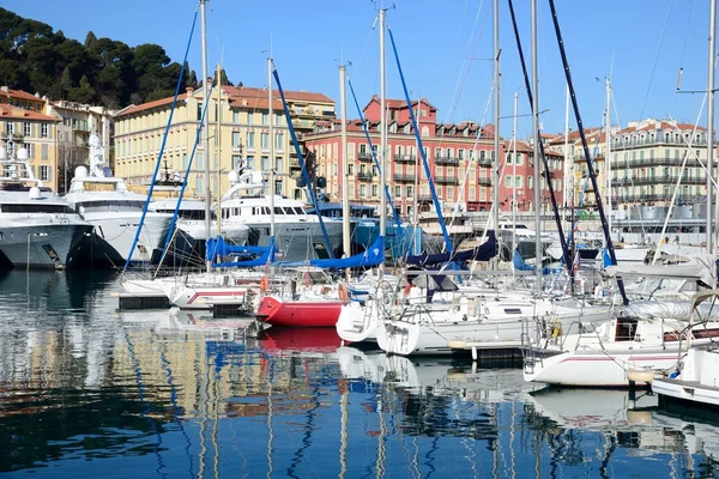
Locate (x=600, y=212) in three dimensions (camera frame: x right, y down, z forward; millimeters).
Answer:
(5896, -658, 27469)

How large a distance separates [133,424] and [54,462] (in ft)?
9.14

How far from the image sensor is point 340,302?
33562 millimetres

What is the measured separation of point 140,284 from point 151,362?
1586 centimetres

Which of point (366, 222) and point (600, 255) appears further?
point (366, 222)

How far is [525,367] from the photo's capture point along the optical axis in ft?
72.5

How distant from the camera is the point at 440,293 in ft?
100

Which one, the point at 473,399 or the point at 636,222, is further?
the point at 636,222

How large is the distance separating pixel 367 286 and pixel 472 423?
53.9 feet

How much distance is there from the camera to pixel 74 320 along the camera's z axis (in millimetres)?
36938

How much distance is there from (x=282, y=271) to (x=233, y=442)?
2385 cm

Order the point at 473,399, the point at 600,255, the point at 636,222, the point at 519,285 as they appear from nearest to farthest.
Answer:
the point at 473,399 < the point at 519,285 < the point at 600,255 < the point at 636,222

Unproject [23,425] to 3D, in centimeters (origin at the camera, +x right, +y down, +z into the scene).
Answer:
(-557, 309, 1864)

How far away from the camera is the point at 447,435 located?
60.3ft

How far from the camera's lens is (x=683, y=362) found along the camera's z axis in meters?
20.2

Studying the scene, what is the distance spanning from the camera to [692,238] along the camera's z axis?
6550cm

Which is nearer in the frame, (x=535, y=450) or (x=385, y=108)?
(x=535, y=450)

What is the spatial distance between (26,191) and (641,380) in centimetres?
6102

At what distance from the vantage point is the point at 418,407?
20.8m

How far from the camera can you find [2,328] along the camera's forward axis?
34062 mm

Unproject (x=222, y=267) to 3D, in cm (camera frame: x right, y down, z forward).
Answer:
(-523, 107, 4288)

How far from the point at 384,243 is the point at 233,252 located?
10935 mm

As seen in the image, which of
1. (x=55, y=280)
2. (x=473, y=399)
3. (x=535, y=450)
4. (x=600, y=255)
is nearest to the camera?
(x=535, y=450)
